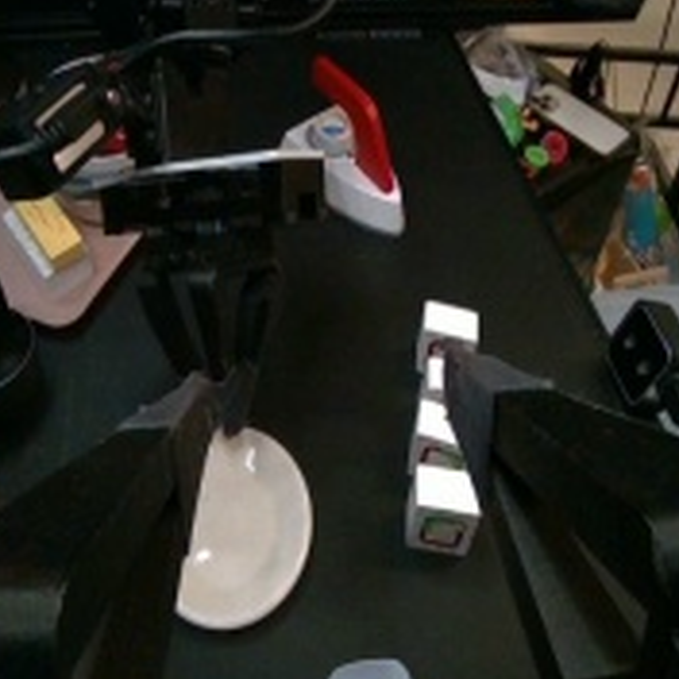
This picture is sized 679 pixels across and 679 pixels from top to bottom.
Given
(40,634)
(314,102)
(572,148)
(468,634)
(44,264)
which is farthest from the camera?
(572,148)

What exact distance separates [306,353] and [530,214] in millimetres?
232

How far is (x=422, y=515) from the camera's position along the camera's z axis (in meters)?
0.33

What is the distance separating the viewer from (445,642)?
0.33m

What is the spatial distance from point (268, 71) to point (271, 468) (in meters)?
0.37

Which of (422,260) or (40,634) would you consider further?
(422,260)

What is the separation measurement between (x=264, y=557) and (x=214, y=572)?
2.8 centimetres

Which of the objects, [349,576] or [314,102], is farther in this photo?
[314,102]

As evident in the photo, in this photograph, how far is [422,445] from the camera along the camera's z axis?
1.136 ft

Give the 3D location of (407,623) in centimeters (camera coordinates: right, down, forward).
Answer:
(3.6, 11.4, 33.2)

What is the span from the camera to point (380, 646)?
1.064ft

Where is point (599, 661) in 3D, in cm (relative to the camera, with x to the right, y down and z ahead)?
(4.4, 4.1, 10.6)

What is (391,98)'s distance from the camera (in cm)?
60.4

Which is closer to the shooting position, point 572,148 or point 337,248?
point 337,248

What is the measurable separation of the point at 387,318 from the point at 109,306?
0.666ft

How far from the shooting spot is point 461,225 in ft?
1.67

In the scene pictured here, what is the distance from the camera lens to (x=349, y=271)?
1.537 ft

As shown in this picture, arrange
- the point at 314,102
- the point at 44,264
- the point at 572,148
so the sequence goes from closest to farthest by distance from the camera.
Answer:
the point at 44,264 < the point at 314,102 < the point at 572,148

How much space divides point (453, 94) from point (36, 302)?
421 millimetres

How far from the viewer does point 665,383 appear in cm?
38.5

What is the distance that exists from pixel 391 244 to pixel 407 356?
0.09 m

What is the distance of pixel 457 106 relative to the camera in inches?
23.82

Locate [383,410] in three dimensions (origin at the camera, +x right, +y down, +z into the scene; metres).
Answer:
(0.029, 0.035, 0.402)
